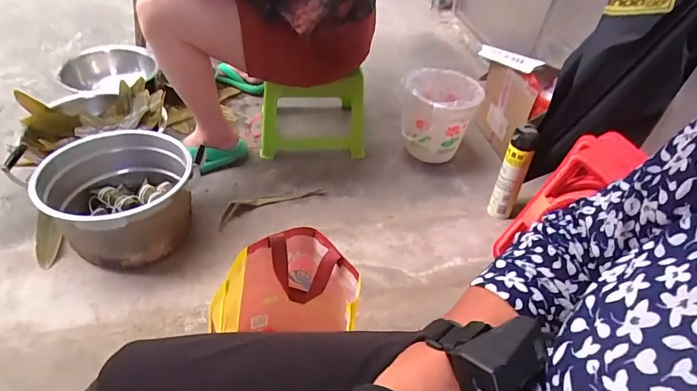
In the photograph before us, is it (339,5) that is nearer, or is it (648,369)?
(648,369)

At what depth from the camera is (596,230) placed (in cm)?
31.4

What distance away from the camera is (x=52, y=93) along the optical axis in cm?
151.3

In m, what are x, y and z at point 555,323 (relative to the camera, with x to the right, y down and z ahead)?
(0.153, 0.095, 0.311)

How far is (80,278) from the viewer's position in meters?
0.921

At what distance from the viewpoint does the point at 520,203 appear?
1196 millimetres

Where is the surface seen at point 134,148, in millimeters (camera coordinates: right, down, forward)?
(-511, -112, 1004)

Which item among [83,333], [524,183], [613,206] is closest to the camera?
[613,206]

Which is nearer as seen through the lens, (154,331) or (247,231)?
(154,331)

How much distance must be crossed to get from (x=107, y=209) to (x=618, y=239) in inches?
41.96

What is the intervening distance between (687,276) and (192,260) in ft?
3.229

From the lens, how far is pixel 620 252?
291 millimetres

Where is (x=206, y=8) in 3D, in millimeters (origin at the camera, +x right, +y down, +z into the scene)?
(-302, -396, 890)

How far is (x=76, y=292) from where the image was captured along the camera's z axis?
35.25 inches

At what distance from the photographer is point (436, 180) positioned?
125.3cm

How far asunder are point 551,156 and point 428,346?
2.960ft

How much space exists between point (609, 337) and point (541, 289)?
0.384ft

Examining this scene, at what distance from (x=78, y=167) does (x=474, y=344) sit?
3.418 feet

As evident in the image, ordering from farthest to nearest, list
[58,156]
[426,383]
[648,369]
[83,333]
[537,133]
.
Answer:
1. [537,133]
2. [58,156]
3. [83,333]
4. [426,383]
5. [648,369]

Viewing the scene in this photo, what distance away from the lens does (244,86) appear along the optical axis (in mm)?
1480

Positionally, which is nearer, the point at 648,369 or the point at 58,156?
the point at 648,369

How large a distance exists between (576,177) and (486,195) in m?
0.349

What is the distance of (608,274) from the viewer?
0.791ft
